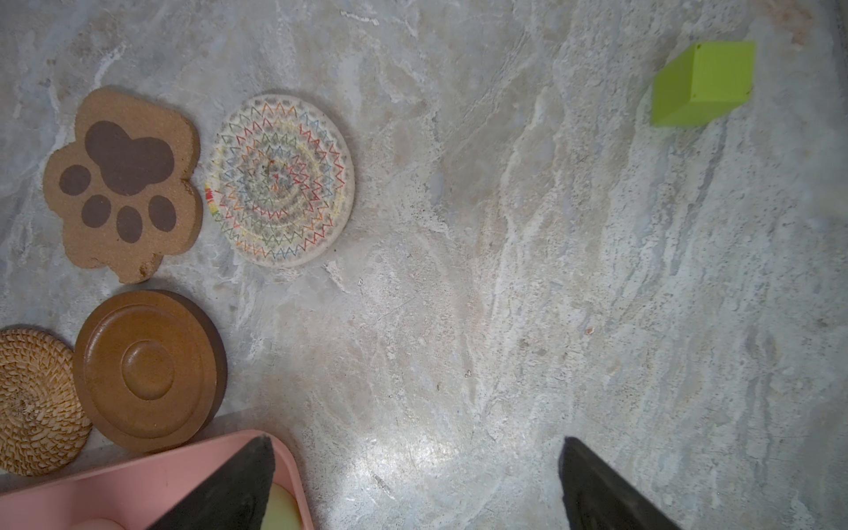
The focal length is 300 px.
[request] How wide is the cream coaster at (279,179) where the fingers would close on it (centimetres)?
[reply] around 10.8 centimetres
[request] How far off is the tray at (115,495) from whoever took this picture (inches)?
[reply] around 9.0 inches
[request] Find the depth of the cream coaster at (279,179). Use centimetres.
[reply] around 20.8 centimetres
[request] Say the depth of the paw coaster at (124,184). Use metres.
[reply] around 0.216 metres
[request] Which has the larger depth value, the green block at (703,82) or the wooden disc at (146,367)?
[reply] the wooden disc
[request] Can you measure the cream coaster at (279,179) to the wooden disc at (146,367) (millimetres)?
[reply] around 165 millimetres
